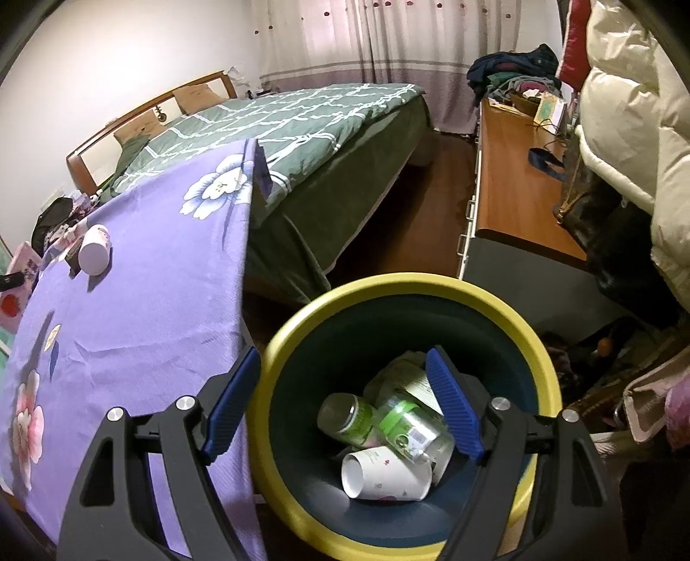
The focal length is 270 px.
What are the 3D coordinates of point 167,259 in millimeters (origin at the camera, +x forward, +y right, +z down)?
(220, -173, -23)

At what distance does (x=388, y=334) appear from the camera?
0.26 m

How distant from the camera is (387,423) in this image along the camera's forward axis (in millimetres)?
237

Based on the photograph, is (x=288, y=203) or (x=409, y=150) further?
(x=409, y=150)

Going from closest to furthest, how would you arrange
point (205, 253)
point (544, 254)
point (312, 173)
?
1. point (205, 253)
2. point (544, 254)
3. point (312, 173)

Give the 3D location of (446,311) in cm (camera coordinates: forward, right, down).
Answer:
(22.4, 9.4, 2.6)

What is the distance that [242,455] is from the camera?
10.3 cm

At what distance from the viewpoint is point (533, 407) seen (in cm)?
15.0

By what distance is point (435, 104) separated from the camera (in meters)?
2.06

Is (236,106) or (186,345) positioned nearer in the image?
(186,345)

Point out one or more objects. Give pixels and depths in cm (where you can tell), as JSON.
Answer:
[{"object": "small can", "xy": [345, 417], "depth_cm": 25.0}, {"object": "green band", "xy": [406, 423]}, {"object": "green checked cover", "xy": [302, 117], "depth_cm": 110.3}, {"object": "wooden desk", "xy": [513, 181], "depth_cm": 54.2}, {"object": "yellow-rimmed bin", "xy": [388, 287], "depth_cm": 22.7}, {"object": "paper cup", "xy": [95, 255]}]

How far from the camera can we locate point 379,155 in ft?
3.46

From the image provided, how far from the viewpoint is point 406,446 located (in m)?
0.21

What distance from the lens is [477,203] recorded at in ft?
1.74

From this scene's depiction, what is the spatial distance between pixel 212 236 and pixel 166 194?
0.20 meters

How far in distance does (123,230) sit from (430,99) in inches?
107.43

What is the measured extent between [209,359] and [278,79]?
352.6 centimetres

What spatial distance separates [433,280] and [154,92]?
2.87 metres
